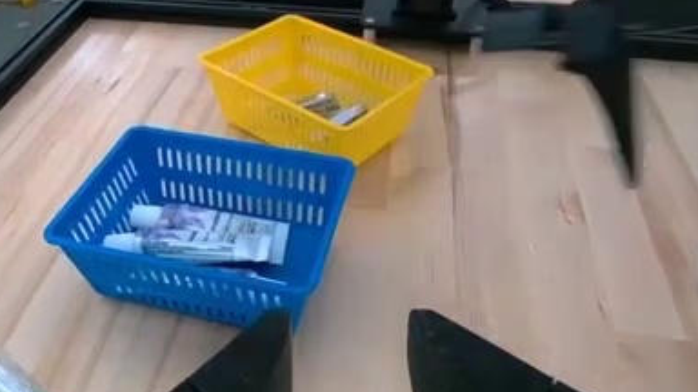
estimated depth of the white cap at <146, 213> (inches):
15.0
depth to the blue bin at <162, 167> (inches):
15.7
the blue bin at <162, 167> sideways distance from gripper (inches; count right as positive):
-4.1
sideways move to the white cap at <146, 213> (inches; use signs: + is right):
-4.3
